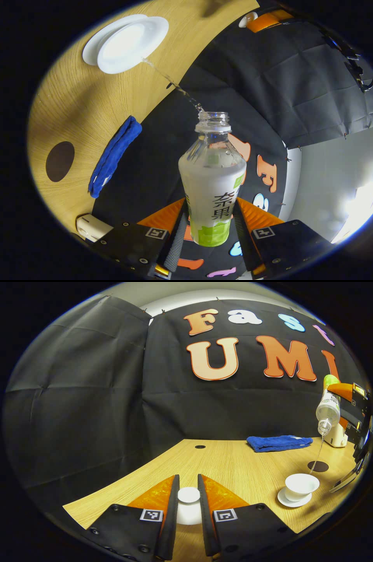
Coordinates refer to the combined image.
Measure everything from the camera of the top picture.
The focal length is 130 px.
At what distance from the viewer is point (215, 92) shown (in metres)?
0.782

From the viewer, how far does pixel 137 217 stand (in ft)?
1.255

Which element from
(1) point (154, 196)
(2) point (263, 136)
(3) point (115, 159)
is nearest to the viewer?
(3) point (115, 159)

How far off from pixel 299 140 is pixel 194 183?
1445 millimetres

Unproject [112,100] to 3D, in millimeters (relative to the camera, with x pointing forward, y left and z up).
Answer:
(186, 136, 80)

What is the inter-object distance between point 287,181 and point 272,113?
832 millimetres

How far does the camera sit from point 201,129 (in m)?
0.090

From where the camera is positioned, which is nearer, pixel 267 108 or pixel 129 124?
pixel 129 124

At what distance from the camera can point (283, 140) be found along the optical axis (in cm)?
104.3

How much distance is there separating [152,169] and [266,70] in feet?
2.863

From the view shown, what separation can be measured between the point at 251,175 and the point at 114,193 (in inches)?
29.66

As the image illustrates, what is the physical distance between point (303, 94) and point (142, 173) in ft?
3.569

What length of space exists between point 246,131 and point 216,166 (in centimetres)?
82.4

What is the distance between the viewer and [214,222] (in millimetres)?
92

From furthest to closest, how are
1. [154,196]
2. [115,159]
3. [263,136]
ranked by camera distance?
[263,136], [154,196], [115,159]

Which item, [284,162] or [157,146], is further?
[284,162]

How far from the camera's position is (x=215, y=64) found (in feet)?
2.111

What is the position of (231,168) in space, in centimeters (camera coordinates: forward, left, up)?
(7.7, -2.9, -2.2)

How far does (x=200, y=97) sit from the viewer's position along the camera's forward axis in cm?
72.2

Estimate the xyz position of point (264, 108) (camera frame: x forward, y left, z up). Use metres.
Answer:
(0.822, -0.604, 0.295)

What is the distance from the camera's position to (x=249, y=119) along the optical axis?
841 millimetres

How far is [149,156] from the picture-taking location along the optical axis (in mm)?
505
